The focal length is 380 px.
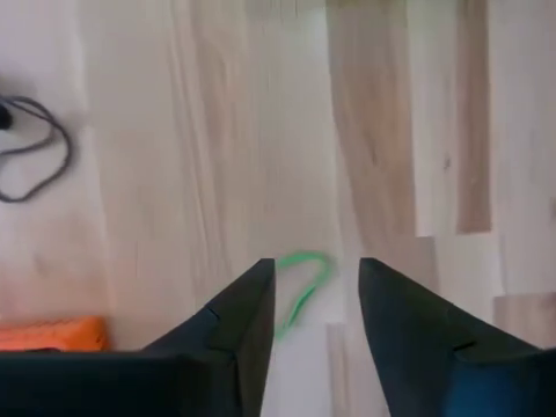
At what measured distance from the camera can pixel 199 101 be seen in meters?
0.208

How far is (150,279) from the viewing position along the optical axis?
0.721 feet

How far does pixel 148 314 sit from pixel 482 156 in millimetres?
212

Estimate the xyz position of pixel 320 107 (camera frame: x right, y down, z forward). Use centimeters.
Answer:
(2.3, -5.6, 20.7)

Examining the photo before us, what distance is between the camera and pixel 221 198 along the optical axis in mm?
214

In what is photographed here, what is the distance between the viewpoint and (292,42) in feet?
0.667

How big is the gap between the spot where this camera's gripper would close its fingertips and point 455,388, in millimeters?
55

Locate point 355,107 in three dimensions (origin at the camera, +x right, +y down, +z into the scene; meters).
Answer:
(0.043, -0.056, 0.206)

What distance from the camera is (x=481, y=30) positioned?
200 mm

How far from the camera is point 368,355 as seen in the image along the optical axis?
22.2 centimetres

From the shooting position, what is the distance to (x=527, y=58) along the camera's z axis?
0.201 m

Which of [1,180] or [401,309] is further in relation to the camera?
[1,180]

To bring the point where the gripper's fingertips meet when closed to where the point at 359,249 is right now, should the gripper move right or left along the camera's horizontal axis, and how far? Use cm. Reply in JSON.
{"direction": "right", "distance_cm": 3.4}

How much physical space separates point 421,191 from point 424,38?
8.3 centimetres

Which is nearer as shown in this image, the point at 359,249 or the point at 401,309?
the point at 401,309

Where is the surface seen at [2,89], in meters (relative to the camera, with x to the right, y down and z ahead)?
(-0.152, -0.065, 0.209)

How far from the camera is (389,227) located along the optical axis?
8.39 inches

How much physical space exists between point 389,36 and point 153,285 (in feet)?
0.632

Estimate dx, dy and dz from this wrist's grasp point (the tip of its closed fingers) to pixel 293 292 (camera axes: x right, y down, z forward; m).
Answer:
(-0.004, 0.029, 0.110)

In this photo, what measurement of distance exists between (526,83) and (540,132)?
0.028m

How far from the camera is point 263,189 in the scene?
213mm

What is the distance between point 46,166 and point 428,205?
0.217 meters

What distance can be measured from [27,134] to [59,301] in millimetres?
97

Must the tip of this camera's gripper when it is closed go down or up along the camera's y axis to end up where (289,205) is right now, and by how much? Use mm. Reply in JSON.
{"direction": "up", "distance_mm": 22}

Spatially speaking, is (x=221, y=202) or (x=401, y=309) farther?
(x=221, y=202)
